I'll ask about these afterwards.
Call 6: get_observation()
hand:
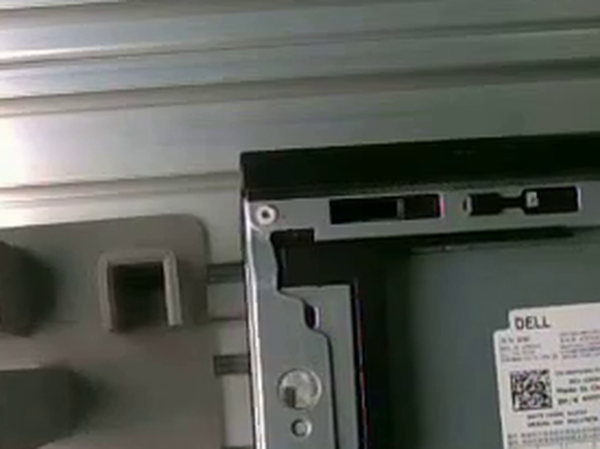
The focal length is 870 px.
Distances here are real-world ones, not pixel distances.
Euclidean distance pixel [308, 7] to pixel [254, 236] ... 21 centimetres
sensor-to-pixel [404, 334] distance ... 22 centimetres
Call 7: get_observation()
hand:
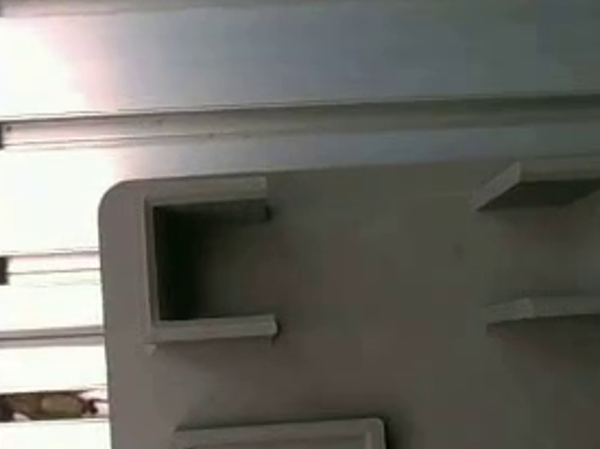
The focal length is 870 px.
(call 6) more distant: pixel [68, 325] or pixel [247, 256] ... pixel [68, 325]
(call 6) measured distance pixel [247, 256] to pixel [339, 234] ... 2 centimetres
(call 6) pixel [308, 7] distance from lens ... 40 centimetres
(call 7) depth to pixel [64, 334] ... 25 centimetres
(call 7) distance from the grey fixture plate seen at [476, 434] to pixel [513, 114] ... 10 centimetres
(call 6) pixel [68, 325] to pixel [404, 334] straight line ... 19 centimetres
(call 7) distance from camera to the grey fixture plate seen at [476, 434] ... 24 centimetres
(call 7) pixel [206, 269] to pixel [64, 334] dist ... 5 centimetres
